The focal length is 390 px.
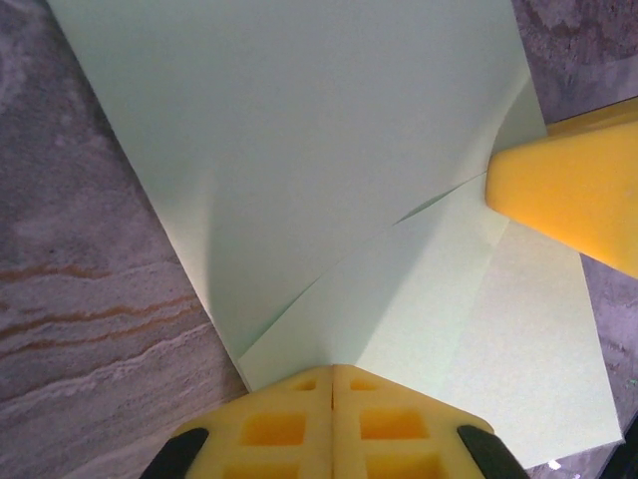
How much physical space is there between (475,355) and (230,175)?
86 mm

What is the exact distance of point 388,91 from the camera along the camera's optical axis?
87mm

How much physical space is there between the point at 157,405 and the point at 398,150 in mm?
72

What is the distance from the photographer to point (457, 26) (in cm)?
9.6

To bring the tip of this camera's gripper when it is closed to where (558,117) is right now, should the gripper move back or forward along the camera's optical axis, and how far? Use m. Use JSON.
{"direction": "forward", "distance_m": 0.045}

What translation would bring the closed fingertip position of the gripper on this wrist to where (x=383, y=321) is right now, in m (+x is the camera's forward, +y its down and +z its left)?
(0.002, -0.015, -0.013)

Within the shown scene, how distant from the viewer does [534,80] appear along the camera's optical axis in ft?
0.41

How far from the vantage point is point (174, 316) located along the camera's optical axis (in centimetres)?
6.9

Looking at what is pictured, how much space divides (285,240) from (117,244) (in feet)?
0.10

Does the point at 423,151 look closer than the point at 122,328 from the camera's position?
No

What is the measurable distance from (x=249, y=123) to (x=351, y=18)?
0.03 metres

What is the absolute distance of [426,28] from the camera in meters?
0.09

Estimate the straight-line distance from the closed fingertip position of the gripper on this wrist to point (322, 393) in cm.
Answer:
1.9

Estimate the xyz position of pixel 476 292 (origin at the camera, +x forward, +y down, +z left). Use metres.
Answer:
(0.108, 0.015, -0.042)

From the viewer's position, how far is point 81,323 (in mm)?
61

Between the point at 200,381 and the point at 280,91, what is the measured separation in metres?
0.06

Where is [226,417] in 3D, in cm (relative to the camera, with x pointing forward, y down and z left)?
(6.7, 3.1, 1.7)

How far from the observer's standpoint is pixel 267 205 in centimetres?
7.5

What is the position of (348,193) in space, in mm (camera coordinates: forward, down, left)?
(85, -10, -5)

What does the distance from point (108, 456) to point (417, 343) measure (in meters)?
0.07

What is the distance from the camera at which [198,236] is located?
6.9cm

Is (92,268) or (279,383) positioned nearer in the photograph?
(92,268)

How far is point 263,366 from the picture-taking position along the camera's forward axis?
0.08 metres

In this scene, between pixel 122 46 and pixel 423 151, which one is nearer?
pixel 122 46

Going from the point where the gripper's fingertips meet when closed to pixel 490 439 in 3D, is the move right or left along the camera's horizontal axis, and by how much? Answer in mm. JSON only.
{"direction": "right", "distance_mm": 24}
